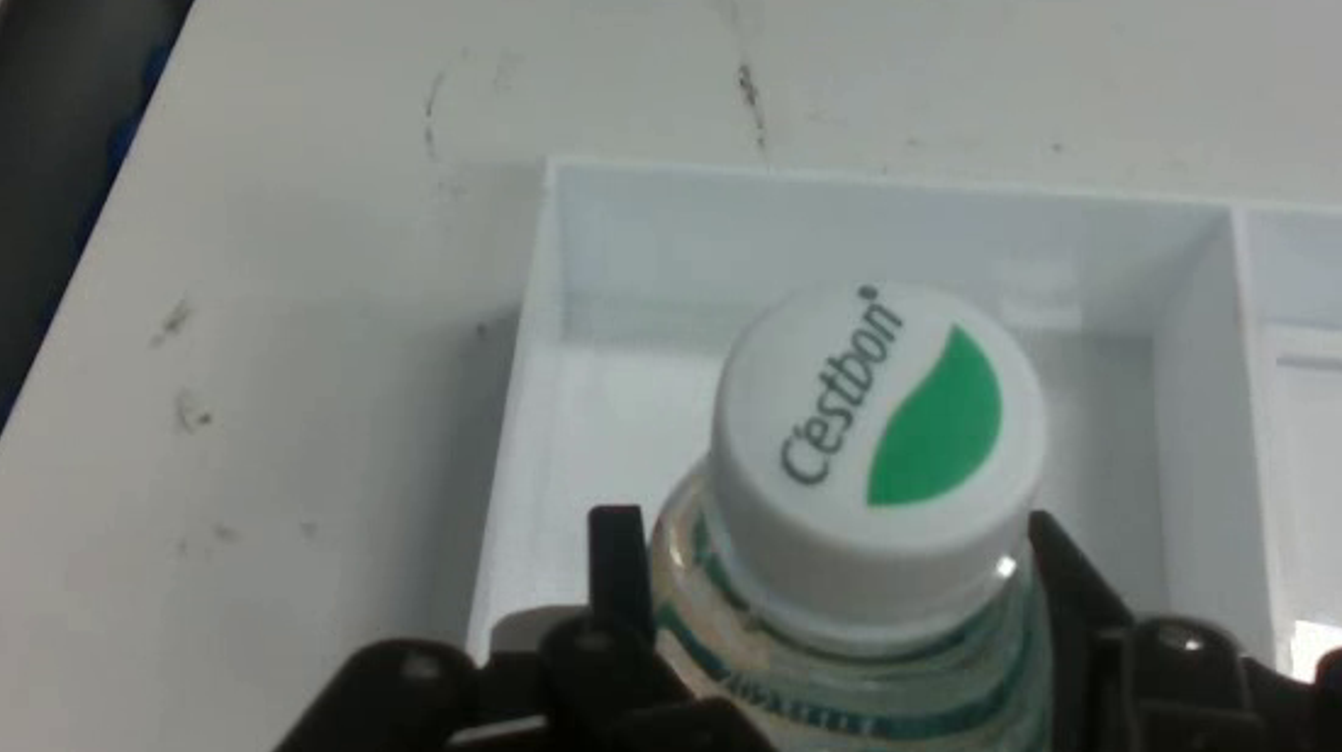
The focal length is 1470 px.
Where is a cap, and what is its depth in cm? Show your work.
Pixel: (875, 463)
Endpoints: (849, 645), (900, 286)
Size in the image = sqrt((900 - 849)^2 + (645 - 286)^2) = 363 px
Physical size ≈ 3.8 cm
Distance = focal length * physical size / size in the image = 1470 * 3.8 / 363 = 15.4 cm
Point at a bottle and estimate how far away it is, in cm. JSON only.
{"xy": [843, 568], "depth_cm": 14.0}
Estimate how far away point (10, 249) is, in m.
0.846
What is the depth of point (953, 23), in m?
0.554
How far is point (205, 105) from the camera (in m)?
0.551
